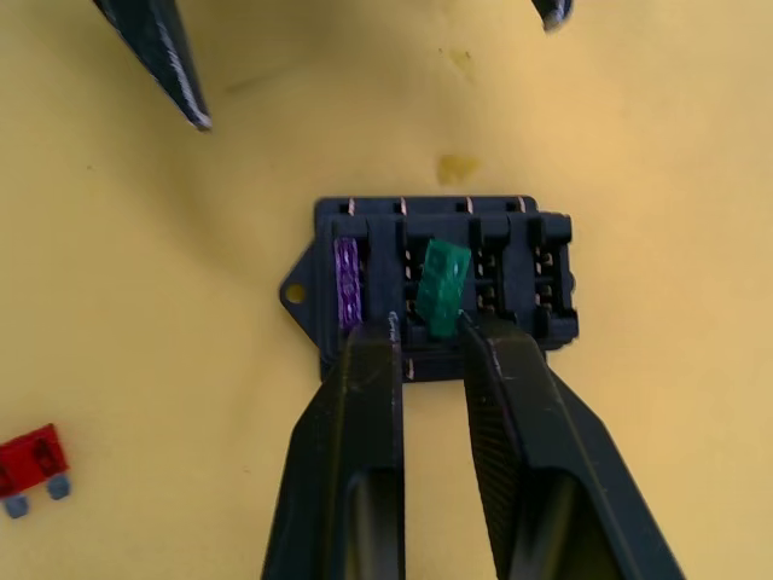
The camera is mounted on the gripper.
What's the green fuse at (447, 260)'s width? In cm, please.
1.0 cm.
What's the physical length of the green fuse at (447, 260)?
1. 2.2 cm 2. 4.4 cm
1. 2.2 cm
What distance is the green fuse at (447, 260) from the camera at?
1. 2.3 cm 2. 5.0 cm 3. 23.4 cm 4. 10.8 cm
4. 10.8 cm
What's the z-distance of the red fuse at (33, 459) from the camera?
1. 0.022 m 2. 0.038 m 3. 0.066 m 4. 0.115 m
4. 0.115 m
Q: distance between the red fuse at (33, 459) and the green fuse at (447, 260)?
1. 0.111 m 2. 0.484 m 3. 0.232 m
1. 0.111 m
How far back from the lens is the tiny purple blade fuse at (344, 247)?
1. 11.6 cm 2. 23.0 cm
1. 11.6 cm
